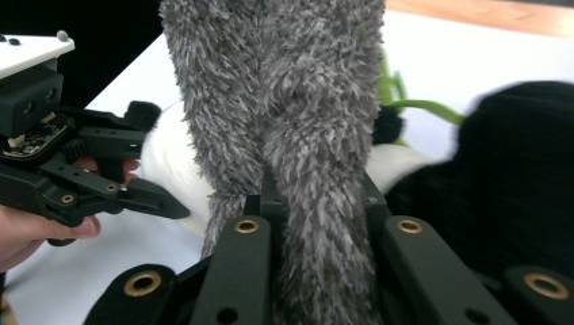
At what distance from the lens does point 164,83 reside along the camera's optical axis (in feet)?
1.32

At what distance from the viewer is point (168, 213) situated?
188mm

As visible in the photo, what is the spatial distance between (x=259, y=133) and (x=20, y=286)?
38.0 centimetres

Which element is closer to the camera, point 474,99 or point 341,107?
point 341,107

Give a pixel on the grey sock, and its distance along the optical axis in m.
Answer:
[298, 136], 0.079 m

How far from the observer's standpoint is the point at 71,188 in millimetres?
177

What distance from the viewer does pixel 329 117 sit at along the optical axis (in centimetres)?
7.8

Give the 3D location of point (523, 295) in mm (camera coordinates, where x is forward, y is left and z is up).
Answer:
(53, -43, -24)

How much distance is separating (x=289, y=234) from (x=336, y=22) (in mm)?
58

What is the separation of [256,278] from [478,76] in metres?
0.30

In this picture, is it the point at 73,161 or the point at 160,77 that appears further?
the point at 160,77

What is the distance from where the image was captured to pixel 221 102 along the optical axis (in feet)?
0.31

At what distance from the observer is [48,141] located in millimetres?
186

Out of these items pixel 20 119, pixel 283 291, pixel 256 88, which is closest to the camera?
pixel 283 291

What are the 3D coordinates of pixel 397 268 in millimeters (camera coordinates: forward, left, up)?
(64, -24, -23)

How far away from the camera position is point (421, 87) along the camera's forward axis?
0.28 m

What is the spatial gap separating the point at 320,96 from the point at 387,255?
4.3cm

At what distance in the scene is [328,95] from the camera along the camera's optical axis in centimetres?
7.7
